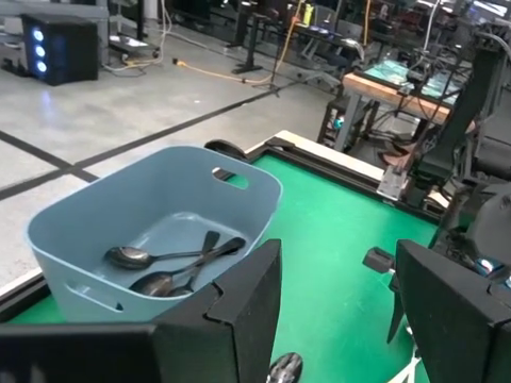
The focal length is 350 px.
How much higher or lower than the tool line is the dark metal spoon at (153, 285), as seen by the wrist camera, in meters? 0.184 meters down
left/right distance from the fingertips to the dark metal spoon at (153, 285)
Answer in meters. 0.193 meters to the left
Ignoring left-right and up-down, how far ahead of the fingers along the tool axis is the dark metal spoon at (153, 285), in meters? 0.247 meters
